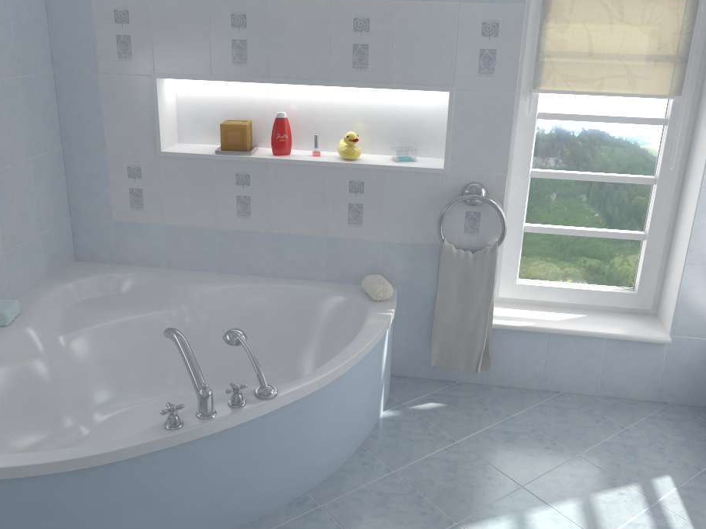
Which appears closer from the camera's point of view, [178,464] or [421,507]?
[178,464]

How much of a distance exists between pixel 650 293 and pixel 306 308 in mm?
1561

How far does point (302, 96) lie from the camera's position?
10.0 ft

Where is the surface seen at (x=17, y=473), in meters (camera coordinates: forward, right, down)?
(1.88, -0.91, 0.57)

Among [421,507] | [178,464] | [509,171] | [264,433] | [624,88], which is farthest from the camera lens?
[509,171]

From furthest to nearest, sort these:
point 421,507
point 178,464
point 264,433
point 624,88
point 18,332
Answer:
point 624,88, point 18,332, point 421,507, point 264,433, point 178,464

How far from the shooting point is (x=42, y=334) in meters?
2.71

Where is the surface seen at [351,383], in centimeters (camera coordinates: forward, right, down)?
(255, -1, 44)

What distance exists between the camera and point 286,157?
9.86 feet

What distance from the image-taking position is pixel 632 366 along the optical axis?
121 inches

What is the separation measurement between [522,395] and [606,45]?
1548 millimetres

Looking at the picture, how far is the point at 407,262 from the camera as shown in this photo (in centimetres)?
306

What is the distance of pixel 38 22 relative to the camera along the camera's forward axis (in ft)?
9.36

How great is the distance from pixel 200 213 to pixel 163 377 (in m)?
0.74

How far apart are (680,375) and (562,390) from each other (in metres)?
0.51

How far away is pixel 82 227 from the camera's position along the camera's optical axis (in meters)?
3.24

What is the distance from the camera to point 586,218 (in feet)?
10.1

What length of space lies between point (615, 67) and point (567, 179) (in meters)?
0.50

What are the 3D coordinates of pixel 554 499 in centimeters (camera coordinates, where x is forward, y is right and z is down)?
(248, 72, 84)

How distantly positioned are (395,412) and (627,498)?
957mm

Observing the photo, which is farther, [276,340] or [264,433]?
[276,340]

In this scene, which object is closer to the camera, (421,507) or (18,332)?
(421,507)

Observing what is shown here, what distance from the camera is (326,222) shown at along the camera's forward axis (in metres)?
3.05
